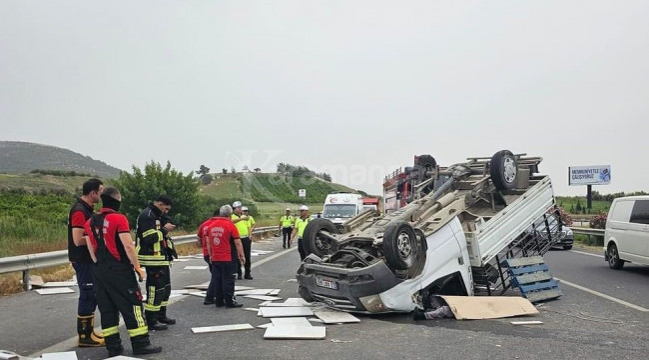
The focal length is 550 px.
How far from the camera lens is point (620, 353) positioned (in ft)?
18.1

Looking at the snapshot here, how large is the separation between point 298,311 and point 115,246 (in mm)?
3000

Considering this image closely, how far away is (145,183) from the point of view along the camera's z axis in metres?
30.9

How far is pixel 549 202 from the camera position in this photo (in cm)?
973

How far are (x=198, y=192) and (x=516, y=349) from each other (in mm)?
28450

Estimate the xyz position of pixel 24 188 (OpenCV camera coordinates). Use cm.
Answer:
(-3184, 90, 5809)

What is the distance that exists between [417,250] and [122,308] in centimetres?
382

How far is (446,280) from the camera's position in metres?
7.87

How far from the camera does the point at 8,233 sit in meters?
14.7

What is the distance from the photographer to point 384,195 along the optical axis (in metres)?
23.0

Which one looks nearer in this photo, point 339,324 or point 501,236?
point 339,324

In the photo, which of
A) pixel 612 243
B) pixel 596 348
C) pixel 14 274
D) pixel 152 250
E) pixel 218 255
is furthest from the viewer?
pixel 612 243

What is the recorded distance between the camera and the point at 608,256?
1373cm

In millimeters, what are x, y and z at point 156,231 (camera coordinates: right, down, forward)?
(-2112, 645, 6871)

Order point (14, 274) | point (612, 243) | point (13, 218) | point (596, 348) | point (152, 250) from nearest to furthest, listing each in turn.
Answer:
point (596, 348)
point (152, 250)
point (14, 274)
point (612, 243)
point (13, 218)

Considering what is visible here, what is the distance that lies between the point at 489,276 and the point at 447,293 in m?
0.94

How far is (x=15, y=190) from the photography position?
5419cm

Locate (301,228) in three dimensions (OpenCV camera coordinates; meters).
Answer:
(-0.60, 1.24, 13.96)

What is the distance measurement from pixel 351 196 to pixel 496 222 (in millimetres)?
15750

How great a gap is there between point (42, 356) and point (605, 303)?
7.85m

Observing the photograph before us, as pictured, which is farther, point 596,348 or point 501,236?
point 501,236

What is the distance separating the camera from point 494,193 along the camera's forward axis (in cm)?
955

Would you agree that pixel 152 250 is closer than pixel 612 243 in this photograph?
Yes
